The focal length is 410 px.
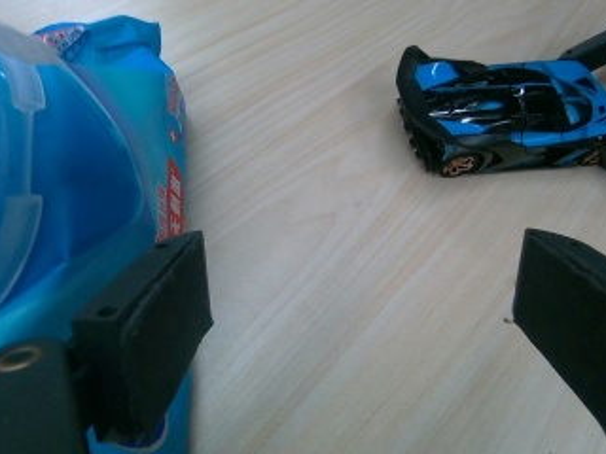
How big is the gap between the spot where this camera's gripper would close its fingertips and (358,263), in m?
0.08

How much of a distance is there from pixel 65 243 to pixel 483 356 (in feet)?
0.55

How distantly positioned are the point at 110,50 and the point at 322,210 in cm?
11.8

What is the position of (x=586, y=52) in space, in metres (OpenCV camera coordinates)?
(0.178, -0.110, 0.247)

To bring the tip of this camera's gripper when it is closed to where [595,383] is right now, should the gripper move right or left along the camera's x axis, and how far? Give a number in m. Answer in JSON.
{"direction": "right", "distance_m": 0.036}

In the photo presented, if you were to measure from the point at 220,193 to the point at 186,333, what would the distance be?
0.13 m

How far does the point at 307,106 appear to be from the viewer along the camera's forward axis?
0.780ft

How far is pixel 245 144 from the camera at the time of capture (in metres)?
0.22

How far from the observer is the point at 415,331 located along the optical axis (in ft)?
0.59

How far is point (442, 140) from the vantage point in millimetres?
195

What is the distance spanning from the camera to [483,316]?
18.7 centimetres

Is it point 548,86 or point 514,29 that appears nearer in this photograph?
point 548,86

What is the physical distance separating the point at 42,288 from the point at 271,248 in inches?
3.82

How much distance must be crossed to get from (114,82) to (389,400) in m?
0.16

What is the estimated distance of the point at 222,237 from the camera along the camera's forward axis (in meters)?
0.19

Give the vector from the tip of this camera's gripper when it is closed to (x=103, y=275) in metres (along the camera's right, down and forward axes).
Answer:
(-0.073, 0.007, 0.008)

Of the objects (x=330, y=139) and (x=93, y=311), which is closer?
(x=93, y=311)

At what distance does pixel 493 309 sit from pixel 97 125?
0.589 ft

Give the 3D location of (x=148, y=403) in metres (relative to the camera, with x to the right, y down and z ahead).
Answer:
(-0.025, 0.029, 0.068)

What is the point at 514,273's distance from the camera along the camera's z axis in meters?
0.20

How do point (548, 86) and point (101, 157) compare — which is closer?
point (101, 157)

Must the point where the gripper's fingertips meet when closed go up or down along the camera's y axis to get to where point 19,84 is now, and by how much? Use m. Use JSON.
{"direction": "up", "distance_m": 0.046}

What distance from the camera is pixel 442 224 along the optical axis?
20.9 cm

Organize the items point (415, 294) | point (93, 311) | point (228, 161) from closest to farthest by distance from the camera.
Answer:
1. point (93, 311)
2. point (415, 294)
3. point (228, 161)

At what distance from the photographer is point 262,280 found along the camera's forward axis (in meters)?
0.19

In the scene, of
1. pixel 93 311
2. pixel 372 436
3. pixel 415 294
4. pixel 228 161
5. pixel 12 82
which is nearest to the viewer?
pixel 93 311

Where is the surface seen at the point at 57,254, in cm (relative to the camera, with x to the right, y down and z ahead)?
(-6.9, 0.8, 11.8)
